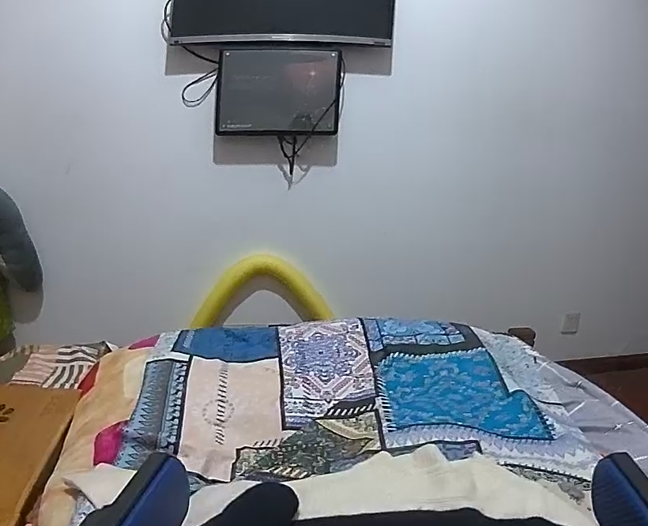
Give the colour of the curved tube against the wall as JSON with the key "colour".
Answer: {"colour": "yellow"}
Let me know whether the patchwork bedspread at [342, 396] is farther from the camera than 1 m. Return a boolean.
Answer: false
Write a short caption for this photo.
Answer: Bedroom with wall-mounted screens
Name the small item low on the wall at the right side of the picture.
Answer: It looks like a wall outlet or switch plate.
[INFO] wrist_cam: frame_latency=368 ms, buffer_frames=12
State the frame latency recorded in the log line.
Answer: The frame latency recorded is 368 ms.
